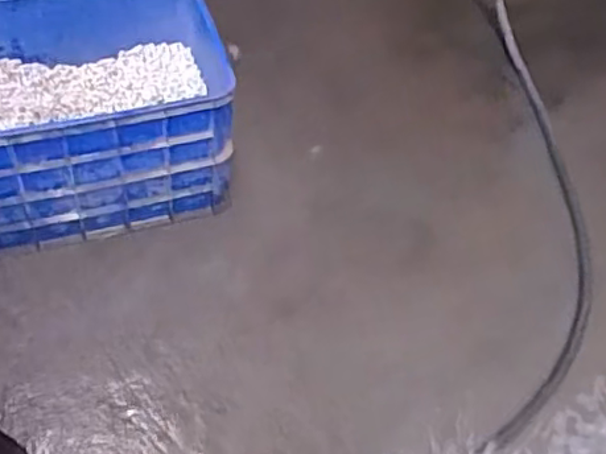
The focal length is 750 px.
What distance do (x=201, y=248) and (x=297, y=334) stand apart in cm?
31.0

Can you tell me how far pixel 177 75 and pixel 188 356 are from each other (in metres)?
0.713

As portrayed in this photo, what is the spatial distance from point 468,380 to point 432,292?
0.778 ft

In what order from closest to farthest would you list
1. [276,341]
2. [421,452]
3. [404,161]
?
[421,452] < [276,341] < [404,161]

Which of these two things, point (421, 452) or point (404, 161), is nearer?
point (421, 452)

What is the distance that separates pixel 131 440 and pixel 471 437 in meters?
0.684

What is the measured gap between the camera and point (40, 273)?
1.706m

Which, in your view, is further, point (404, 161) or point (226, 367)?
point (404, 161)

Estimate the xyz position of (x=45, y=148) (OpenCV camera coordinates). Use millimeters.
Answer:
(-516, -158, 1475)

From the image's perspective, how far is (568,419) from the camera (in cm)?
164.6

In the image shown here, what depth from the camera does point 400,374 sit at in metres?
1.653

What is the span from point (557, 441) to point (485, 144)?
870 mm

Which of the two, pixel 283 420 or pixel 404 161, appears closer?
pixel 283 420

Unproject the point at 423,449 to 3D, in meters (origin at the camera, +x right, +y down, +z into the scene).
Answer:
(0.237, 0.440, 1.518)

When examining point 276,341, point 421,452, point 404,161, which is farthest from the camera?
point 404,161

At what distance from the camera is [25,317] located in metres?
1.657

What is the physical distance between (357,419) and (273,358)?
0.235 metres

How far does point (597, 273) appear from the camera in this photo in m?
1.922

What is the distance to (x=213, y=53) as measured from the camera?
1875 mm

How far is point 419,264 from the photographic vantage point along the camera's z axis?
6.046 feet

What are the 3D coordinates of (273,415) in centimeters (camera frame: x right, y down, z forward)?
(-6.2, 38.9, 157.2)

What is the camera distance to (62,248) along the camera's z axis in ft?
5.675

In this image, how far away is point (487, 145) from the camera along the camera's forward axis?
214.0cm
